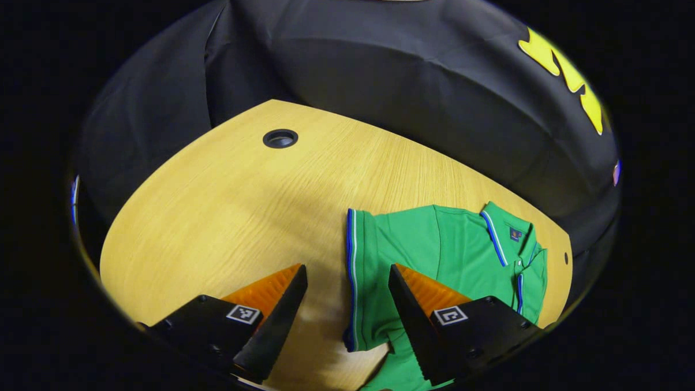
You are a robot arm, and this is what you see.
Between pixel (360,259) and pixel (468,248), the more distant from the lens is pixel (468,248).
Looking through the camera, the pale wood worktop at pixel (228,204) is about 172 millimetres away.
The green short-sleeved polo shirt at pixel (447,250) is at a depth of 180 millimetres.
Pixel (246,137) sits 253 millimetres from the camera.
As far as I can tell, pixel (387,278) is 151 millimetres from the camera.
From where the picture was taken, pixel (302,283) is about 126 millimetres away.
Between pixel (246,137) and the green short-sleeved polo shirt at pixel (447,250), the distance is 337 millimetres.
The estimated depth of pixel (236,296) from the camera is 81 millimetres.
